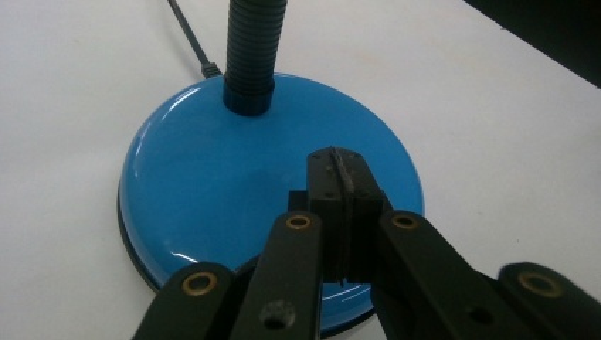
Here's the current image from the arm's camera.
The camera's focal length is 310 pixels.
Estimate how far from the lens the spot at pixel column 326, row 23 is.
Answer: 0.289 m.
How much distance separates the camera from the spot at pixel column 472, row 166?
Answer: 0.200 m.
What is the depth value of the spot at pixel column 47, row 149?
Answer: 0.143 m.
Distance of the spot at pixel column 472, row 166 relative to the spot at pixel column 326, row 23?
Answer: 0.185 m.
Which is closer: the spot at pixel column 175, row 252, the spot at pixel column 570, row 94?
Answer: The spot at pixel column 175, row 252.
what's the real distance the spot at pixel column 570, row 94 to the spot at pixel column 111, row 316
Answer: 0.414 m.
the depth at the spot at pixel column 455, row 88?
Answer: 0.262 m.
